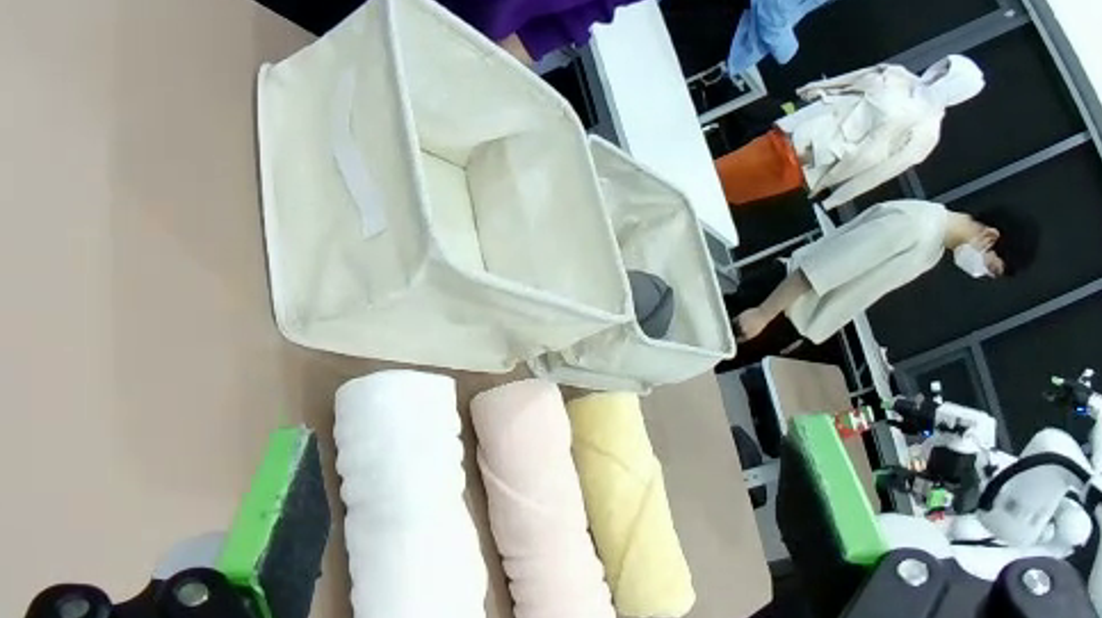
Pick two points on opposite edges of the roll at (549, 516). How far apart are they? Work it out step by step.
Actual size ≈ 7.2 cm
Opposite edges: (491, 531), (582, 509)
Size in pixels = √((582 - 491)² + (531 - 509)²) = 94 px
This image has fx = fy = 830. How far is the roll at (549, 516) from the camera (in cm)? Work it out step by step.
Depth = focal length · actual size / size in pixels = 830 · 7.2 / 94 = 63.6 cm
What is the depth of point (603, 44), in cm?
154.7
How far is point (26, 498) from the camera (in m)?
0.315
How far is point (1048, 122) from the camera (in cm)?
391.2
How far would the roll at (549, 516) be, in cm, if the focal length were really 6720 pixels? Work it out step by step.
Depth = focal length · actual size / size in pixels = 6720 · 7.2 / 94 = 514.7 cm
